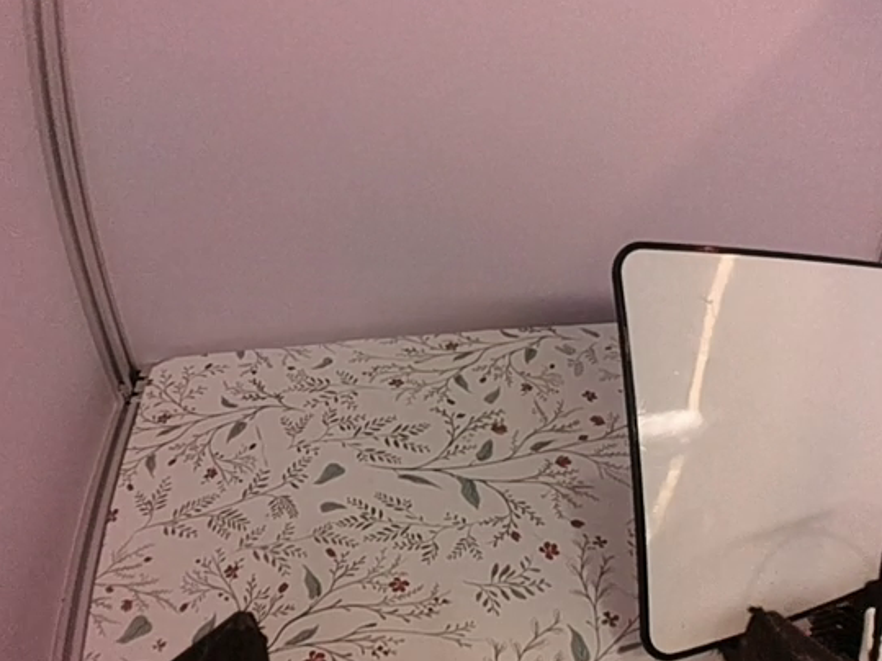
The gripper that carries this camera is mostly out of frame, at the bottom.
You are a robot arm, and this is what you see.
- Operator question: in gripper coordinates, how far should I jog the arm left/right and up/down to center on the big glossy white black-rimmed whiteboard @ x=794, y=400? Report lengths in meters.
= right 0.226, then down 0.106
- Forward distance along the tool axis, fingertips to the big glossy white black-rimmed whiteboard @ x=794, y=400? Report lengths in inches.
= 11.2
